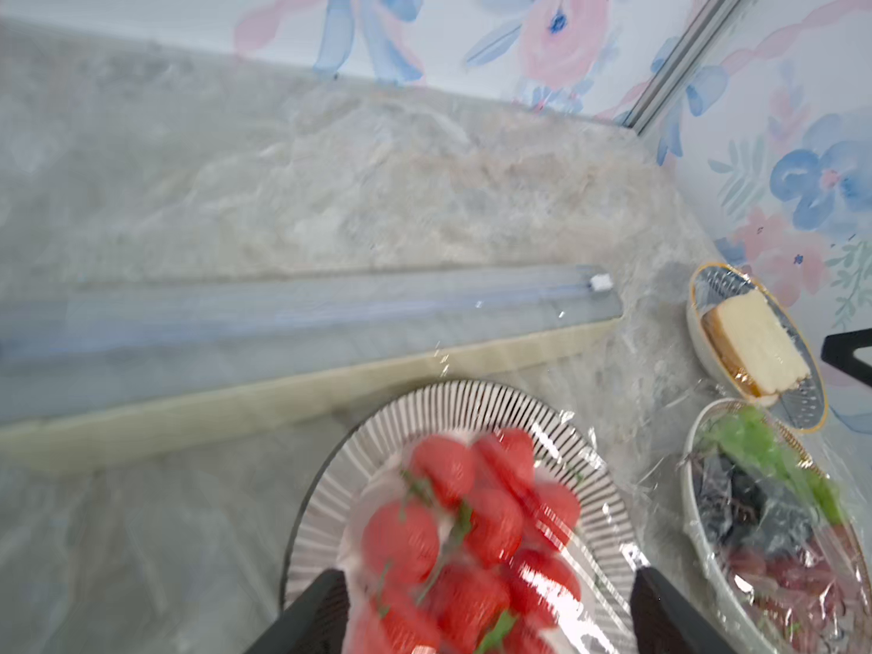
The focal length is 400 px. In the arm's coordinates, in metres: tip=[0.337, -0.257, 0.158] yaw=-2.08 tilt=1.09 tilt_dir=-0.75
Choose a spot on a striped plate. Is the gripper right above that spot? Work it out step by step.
Striped plate: at (459, 405)
Spot straight below the gripper: (393, 604)
Gap right in the picture ≈ 0.033 m
Gap up in the picture ≈ 0.105 m
Picture right, in the arm's axes = (cos(yaw), sin(yaw)) = (cos(-2.08), sin(-2.08)) = (-0.487, -0.873)
Picture up, in the arm's axes = (-sin(yaw), cos(yaw)) = (0.873, -0.487)
Move = gap right × picture right + gap up × picture up = 0.033 × (-0.487, -0.873) + 0.105 × (0.873, -0.487) = (0.076, -0.080) m
Goal = tip + move = (0.337, -0.257) + (0.076, -0.080) = (0.413, -0.337) m
Distance to move = √(0.076² + (-0.080)²) = 0.110 m
Lined up (within 0.02 m)? 0.110 ≥ 0.02, so no
